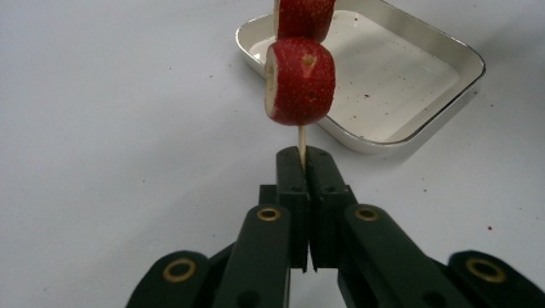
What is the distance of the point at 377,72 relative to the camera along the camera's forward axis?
21.6 centimetres

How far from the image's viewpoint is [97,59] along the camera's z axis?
0.685ft

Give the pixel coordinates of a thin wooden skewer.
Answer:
[302, 143]

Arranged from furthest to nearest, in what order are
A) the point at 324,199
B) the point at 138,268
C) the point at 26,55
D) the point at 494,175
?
the point at 26,55, the point at 494,175, the point at 138,268, the point at 324,199

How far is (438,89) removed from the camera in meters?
0.211

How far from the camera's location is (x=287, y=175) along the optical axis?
3.36 inches

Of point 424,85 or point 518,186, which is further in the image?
point 424,85

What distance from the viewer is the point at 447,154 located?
176 millimetres

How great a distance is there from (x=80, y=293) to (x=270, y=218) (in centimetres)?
10.5

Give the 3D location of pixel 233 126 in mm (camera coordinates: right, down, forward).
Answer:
(-24, -17, 179)

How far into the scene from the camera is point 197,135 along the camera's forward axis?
6.79 inches

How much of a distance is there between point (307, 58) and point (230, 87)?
134mm

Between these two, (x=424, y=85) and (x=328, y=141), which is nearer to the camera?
(x=328, y=141)

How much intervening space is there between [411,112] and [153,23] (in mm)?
223

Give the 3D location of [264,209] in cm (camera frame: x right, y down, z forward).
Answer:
(-0.2, 1.5, 7.2)

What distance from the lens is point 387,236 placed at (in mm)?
60

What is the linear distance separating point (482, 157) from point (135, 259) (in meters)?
0.210

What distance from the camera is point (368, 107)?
19.3cm
